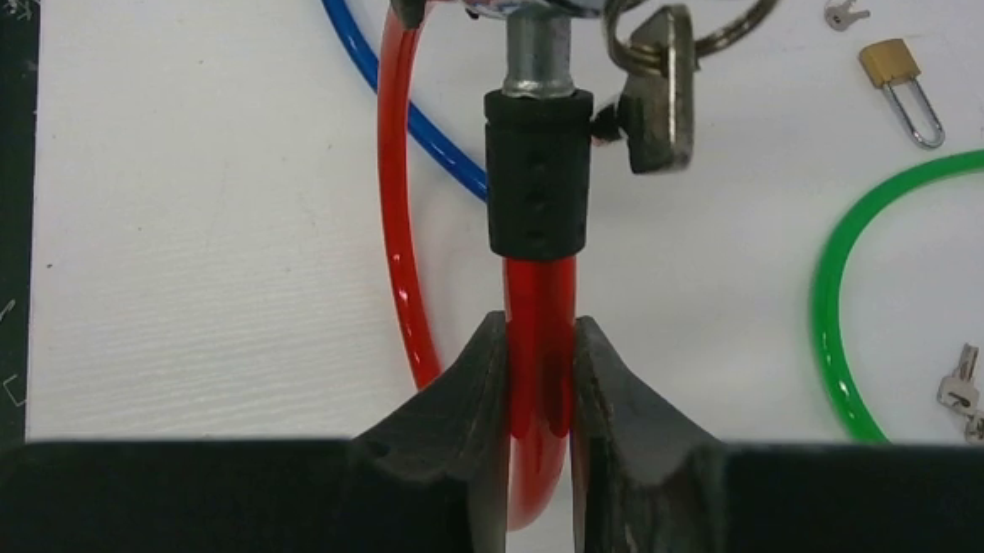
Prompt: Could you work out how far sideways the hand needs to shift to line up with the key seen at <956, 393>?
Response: Right by 209 millimetres.

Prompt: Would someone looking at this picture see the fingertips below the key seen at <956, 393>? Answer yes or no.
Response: No.

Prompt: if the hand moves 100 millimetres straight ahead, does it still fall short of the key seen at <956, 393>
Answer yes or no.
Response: No.

